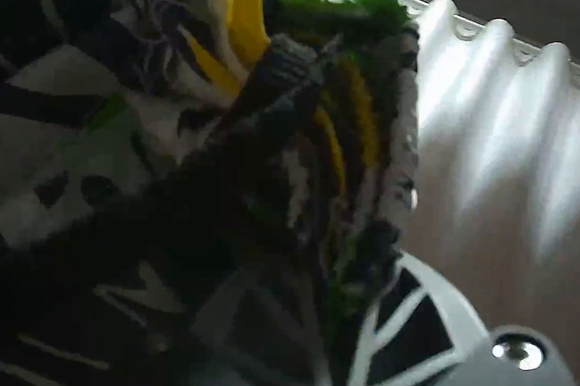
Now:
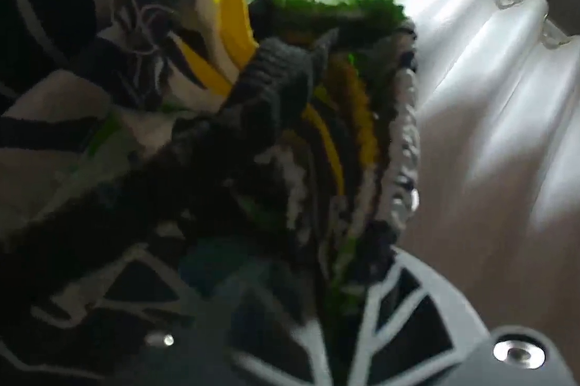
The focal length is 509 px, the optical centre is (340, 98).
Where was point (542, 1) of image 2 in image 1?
[561, 47]
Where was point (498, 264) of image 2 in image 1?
out of view
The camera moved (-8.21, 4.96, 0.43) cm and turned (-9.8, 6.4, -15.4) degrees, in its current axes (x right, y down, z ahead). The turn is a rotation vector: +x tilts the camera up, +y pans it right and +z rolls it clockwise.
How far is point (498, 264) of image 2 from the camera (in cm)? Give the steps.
Match in image 1: out of view, so can't triangulate
Estimated depth ≈ 123.7 cm
